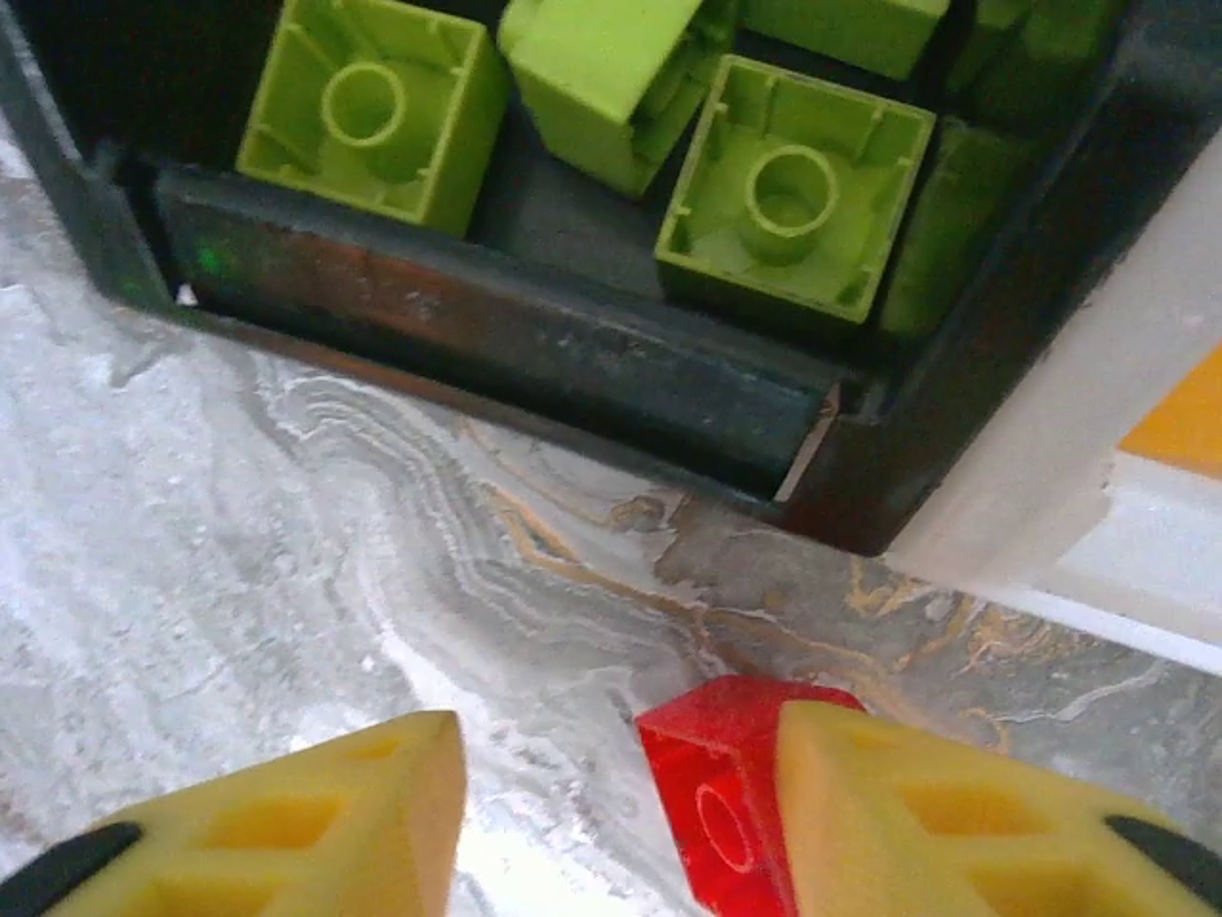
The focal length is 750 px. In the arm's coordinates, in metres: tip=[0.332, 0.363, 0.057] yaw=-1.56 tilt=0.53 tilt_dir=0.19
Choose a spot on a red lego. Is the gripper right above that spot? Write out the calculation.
Red lego: pixel (711, 740)
Going straight down, the gripper lands at: (644, 676)
Offset right in the picture ≈ 0.011 m
Offset up in the picture ≈ -0.003 m
Picture right, in the arm's axes = (cos(yaw), sin(yaw)) = (cos(-1.56), sin(-1.56)) = (0.011, -1.000)
Picture up, in the arm's axes = (-sin(yaw), cos(yaw)) = (1.000, 0.011)
Move = offset right × picture right + offset up × picture up = 0.011 × (0.011, -1.000) + (-0.003) × (1.000, 0.011) = (-0.003, -0.011) m
Goal = tip + move = (0.332, 0.363) + (-0.003, -0.011) = (0.329, 0.352) m
Distance to move = √((-0.003)² + (-0.011)²) = 0.011 m
Lined up (within 0.02 m)? 0.011 < 0.02, so yes
